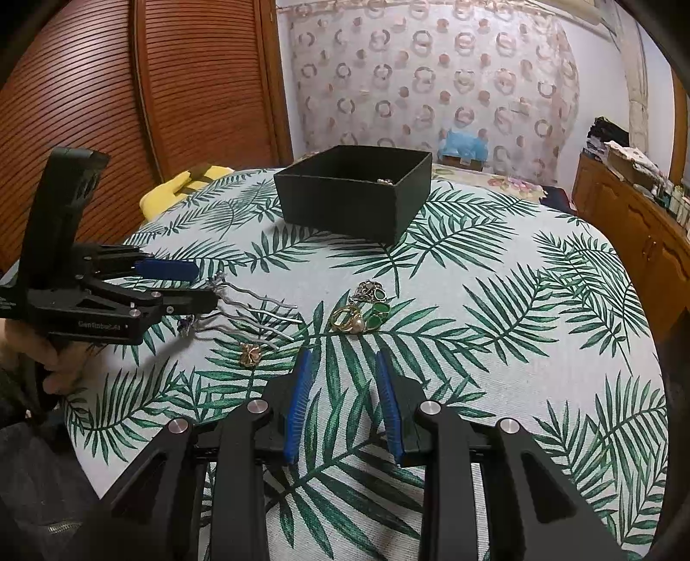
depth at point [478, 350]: 14.3 cm
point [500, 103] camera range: 131.7 cm
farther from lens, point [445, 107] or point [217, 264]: point [445, 107]
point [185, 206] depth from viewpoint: 38.1 cm
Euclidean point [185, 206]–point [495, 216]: 46.6 cm
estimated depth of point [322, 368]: 14.7 cm
